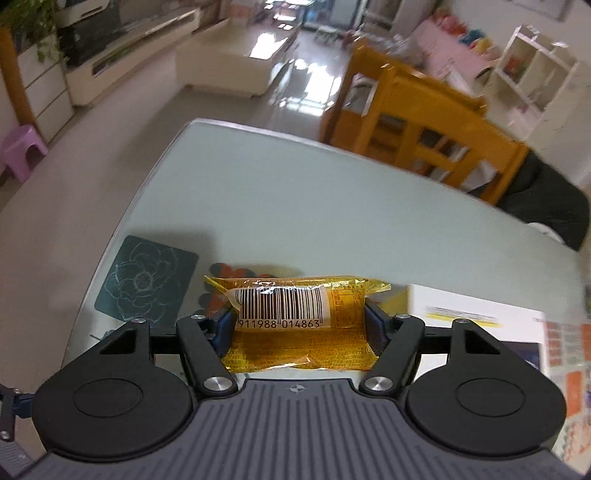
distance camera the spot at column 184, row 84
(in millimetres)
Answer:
About 1716 mm.
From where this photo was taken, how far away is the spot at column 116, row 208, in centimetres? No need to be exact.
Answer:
About 110 cm.
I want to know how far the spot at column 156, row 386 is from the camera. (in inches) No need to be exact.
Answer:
About 2 in.
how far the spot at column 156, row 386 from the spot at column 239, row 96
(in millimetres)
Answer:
About 2008 mm.
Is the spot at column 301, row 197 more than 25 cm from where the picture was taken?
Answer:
Yes.
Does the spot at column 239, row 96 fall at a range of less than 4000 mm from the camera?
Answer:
Yes.
